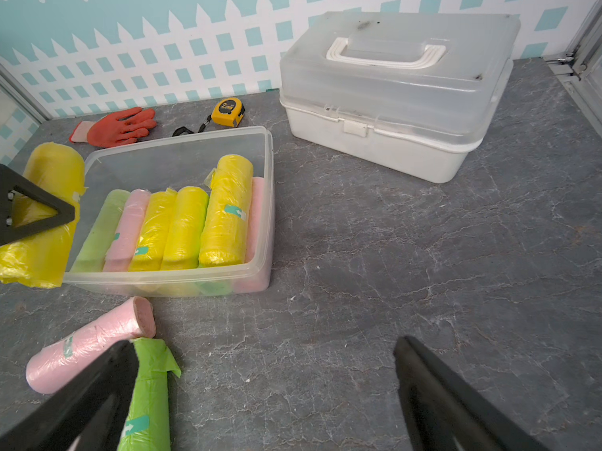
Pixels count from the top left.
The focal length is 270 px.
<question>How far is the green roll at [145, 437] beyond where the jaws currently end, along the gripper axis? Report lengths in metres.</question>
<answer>0.069 m</answer>
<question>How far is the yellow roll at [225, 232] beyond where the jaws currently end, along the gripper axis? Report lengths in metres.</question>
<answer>0.180 m</answer>
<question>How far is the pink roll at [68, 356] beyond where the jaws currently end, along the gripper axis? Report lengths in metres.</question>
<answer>0.136 m</answer>
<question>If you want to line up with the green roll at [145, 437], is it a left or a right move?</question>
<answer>left</answer>
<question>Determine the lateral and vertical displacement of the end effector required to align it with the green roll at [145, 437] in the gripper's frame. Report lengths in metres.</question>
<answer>left by 0.110 m / down by 0.199 m</answer>
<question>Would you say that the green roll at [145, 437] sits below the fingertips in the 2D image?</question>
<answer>yes</answer>
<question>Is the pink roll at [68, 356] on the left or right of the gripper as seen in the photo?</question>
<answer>left</answer>
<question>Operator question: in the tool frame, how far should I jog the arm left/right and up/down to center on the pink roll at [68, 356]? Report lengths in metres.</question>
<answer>left by 0.222 m / down by 0.186 m</answer>
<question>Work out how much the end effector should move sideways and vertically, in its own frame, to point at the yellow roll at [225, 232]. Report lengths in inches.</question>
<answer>left by 1.7 in / down by 2.3 in</answer>
